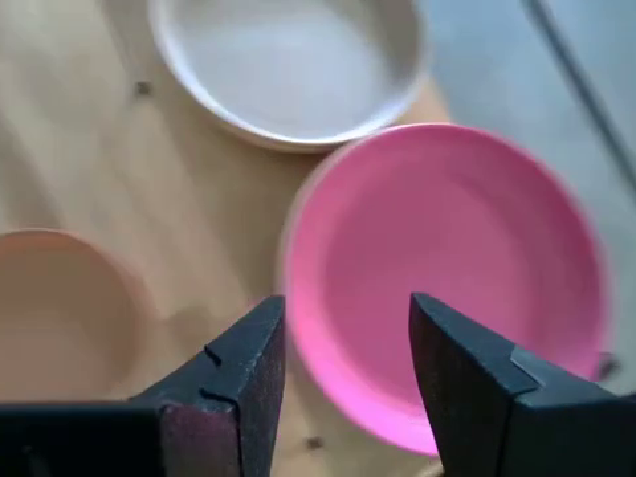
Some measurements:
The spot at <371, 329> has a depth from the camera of 268 mm.
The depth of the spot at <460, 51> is 1552 mm.
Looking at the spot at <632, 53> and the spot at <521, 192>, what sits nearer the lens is the spot at <521, 192>.
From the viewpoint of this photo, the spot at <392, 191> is 280 mm away.
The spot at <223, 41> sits 302 mm from the camera.
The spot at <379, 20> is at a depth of 320 mm.
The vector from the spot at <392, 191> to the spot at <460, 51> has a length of 1500 mm.
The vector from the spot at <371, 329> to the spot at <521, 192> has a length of 131 mm.
